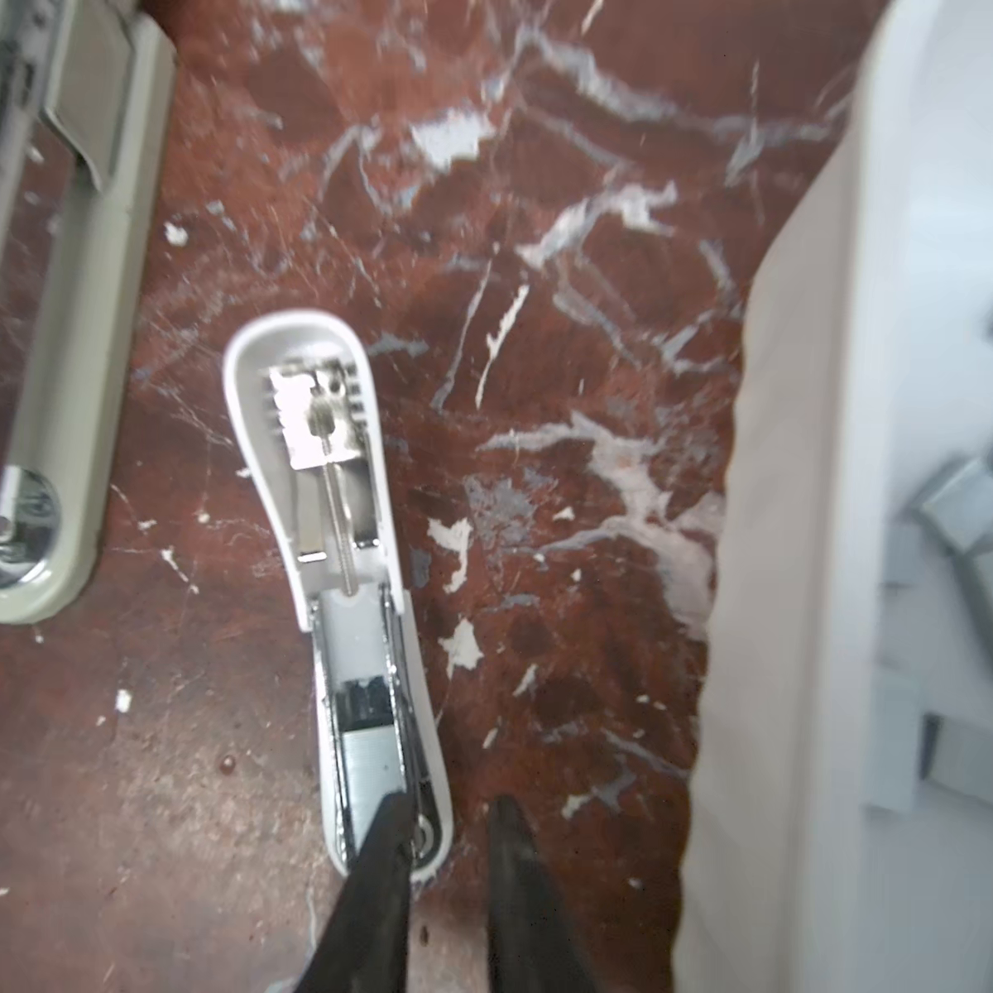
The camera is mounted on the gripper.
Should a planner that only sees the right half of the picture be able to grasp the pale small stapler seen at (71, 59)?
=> No.
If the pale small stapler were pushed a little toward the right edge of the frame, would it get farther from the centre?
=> No.
